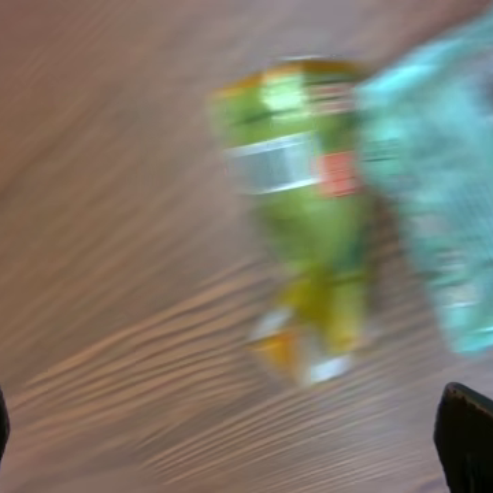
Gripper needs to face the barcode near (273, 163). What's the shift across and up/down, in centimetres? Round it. right 2 cm / up 3 cm
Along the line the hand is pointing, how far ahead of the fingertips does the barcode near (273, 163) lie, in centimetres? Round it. 10 cm
